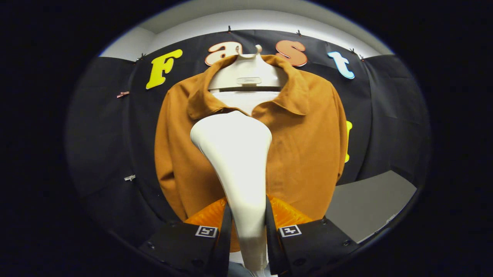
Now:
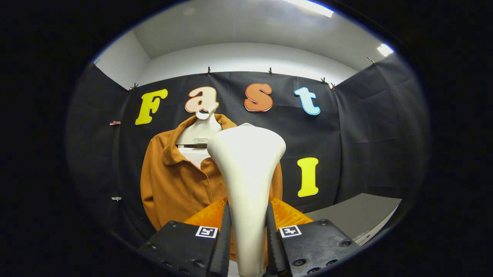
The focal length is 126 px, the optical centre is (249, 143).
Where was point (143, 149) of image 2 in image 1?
[156, 113]
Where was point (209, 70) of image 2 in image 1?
[230, 29]
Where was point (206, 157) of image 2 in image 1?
[260, 101]
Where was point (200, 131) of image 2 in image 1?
[245, 70]
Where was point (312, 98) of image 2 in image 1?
[346, 63]
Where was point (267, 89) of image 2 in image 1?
[300, 46]
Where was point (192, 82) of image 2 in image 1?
[211, 40]
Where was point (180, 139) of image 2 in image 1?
[214, 82]
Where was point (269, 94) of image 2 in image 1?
[302, 51]
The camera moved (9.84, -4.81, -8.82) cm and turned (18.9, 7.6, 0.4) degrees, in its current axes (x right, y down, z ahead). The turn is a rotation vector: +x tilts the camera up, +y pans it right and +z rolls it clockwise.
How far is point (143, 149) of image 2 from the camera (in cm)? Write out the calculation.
Match in image 1: (156, 113)
Lens distortion: too large to triangulate
Estimated depth ≈ 61.4 cm
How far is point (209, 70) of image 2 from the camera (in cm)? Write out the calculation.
Match in image 1: (230, 29)
Lens distortion: too large to triangulate
Estimated depth ≈ 84.3 cm
